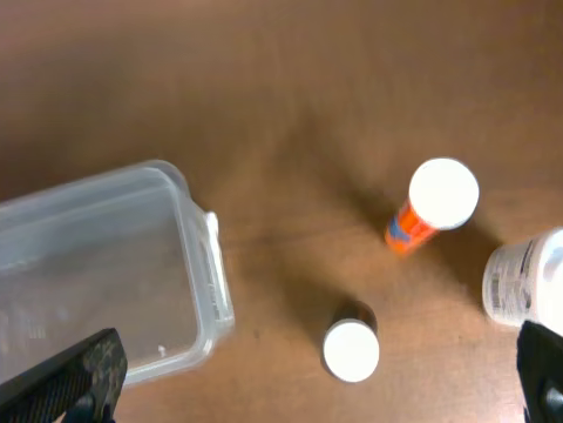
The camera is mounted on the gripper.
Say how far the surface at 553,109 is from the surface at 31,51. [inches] Estimated: 21 in.
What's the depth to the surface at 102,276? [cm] Close to 35 cm.
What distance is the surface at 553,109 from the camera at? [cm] Maybe 33 cm.
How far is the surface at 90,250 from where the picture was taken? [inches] Close to 14 in.
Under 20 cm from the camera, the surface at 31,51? no
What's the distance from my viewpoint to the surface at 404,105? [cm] I'd estimate 35 cm.
